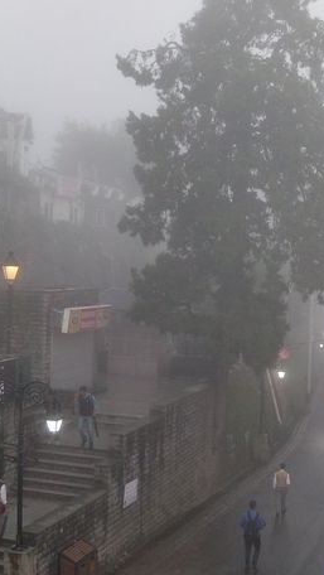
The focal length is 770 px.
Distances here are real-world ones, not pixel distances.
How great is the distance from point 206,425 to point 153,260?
117 ft

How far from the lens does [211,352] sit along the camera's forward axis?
93.5ft

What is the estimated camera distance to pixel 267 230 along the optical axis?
2542 cm

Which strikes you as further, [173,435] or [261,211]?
[261,211]

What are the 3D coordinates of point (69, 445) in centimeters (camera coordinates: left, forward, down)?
(238, 1969, 409)

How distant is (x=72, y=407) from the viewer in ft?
77.8

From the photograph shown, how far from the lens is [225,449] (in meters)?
26.1

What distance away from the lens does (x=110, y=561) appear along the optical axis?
16655 mm

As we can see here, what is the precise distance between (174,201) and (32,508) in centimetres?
1217

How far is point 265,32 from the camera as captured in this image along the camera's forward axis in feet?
84.9

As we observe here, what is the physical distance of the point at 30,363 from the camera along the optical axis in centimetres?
2193

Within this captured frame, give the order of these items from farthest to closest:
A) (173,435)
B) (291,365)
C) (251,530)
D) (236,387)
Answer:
(291,365), (236,387), (173,435), (251,530)

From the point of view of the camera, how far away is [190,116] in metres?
25.7

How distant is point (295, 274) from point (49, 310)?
8.07 meters

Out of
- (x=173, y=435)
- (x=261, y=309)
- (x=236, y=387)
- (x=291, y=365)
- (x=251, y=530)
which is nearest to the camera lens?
(x=251, y=530)

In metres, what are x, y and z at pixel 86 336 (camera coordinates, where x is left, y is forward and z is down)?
(2.58, 26.19, 1.67)

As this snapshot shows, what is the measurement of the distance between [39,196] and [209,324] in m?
27.7

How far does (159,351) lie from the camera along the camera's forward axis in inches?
1249

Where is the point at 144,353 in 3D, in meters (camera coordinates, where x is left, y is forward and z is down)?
(0.74, 32.05, 2.78)

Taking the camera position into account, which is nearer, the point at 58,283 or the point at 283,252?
the point at 283,252

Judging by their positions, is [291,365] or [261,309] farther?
[291,365]

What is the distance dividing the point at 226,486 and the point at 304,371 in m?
22.1

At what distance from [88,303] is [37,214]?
70.7 feet
